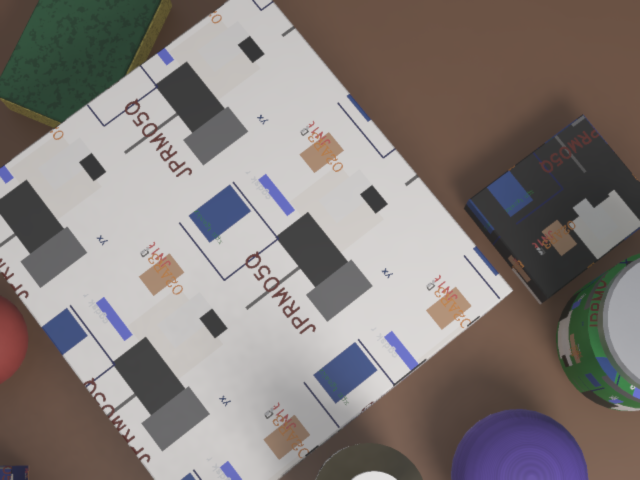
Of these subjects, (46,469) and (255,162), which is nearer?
(255,162)

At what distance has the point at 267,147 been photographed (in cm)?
59.7

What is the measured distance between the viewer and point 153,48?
2.274 feet

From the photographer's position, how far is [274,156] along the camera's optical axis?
1.956ft

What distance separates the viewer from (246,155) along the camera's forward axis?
59.6 cm

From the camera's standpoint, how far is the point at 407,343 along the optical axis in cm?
57.7

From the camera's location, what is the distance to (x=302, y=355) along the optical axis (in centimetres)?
57.6

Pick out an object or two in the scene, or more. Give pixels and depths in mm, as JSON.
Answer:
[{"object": "box", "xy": [559, 209], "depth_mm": 646}]

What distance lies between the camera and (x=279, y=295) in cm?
58.2

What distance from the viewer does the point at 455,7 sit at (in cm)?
69.8

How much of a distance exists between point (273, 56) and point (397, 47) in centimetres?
11.5

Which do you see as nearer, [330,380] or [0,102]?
[330,380]

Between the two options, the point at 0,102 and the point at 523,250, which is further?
the point at 0,102

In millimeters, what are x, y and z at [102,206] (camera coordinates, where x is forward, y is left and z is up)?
(591, 117, 18)

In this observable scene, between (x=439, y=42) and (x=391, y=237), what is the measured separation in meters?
0.166

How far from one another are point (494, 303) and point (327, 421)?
0.107m

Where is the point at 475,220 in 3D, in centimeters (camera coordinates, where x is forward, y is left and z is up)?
(66.6, -9.4, 1.2)

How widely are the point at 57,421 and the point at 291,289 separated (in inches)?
6.87
